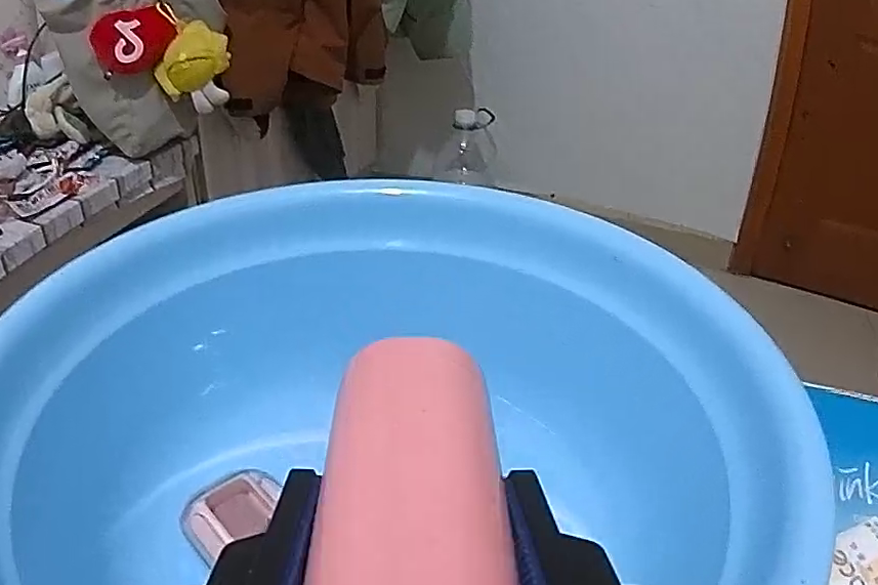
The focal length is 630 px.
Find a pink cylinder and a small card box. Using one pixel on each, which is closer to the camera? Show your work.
Pink cylinder: pixel (408, 540), depth ≈ 8.8 cm
Small card box: pixel (868, 583), depth ≈ 17.4 cm
Compare the depths: 8.8 < 17.4
Closer to the camera: pink cylinder
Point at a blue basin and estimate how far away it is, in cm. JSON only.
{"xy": [19, 357], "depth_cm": 18.0}
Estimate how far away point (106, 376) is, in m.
0.215
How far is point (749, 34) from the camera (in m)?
1.143
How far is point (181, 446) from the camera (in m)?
0.246
